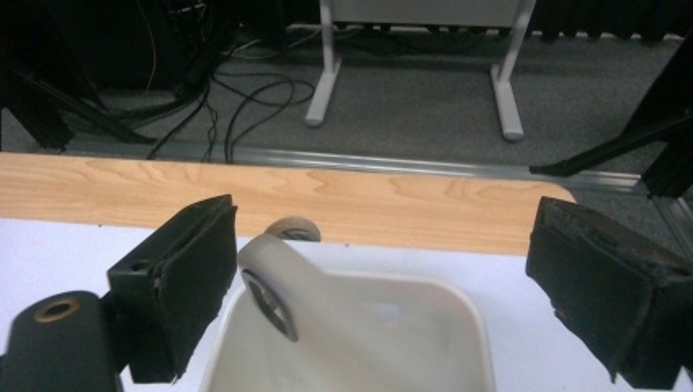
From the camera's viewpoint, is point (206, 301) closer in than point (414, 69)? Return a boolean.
True
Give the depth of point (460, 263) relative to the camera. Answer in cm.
25.5 cm
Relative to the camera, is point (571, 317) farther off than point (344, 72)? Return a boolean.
False
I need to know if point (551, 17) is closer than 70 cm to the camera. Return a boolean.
False
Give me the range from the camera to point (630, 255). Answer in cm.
6.7 cm
